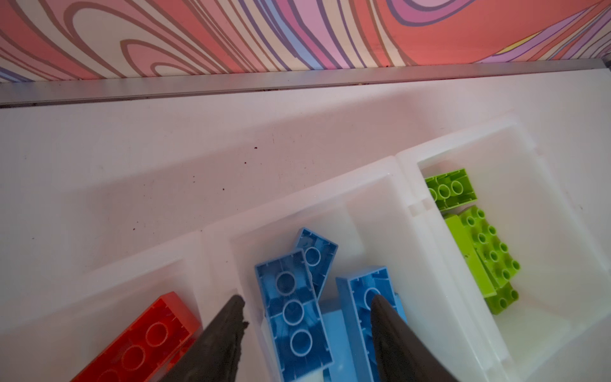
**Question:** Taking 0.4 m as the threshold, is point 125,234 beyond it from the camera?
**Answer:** nope

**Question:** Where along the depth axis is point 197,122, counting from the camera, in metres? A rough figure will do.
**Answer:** roughly 0.21 m

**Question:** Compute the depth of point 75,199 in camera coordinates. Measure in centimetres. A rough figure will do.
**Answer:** roughly 17 cm

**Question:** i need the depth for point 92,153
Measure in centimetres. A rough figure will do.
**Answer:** roughly 18 cm

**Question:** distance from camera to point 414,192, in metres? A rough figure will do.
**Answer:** roughly 0.13 m

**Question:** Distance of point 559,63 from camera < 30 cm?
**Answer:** nope

